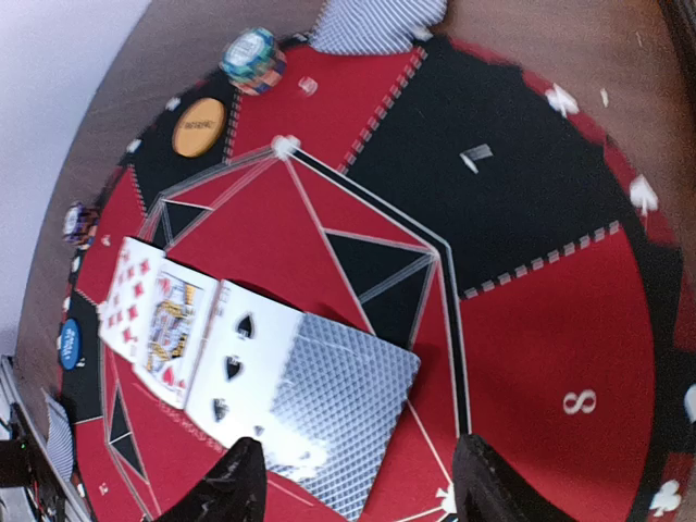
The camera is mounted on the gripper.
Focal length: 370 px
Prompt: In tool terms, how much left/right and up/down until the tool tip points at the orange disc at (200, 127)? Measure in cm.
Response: left by 11.4; up by 7.8

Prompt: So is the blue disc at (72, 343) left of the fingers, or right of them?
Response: left

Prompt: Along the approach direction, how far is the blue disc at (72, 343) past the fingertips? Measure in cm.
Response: 15.3

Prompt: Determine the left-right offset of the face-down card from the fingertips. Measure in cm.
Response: left by 0.9

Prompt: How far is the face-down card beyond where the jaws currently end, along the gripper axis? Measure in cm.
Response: 5.1

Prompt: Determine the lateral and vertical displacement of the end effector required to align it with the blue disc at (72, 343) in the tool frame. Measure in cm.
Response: left by 26.3; down by 9.3

